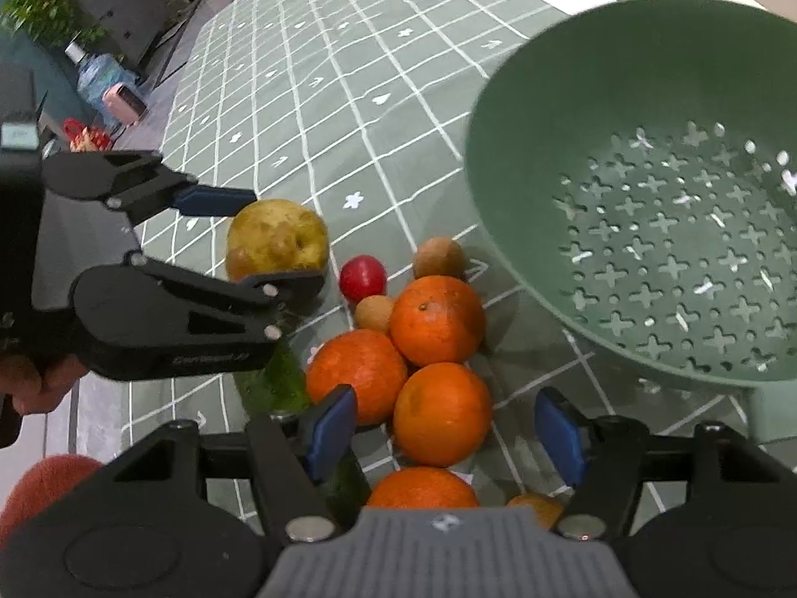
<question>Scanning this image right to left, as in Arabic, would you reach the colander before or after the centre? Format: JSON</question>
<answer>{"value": "before"}</answer>
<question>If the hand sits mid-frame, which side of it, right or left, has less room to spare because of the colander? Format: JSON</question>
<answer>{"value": "right"}</answer>
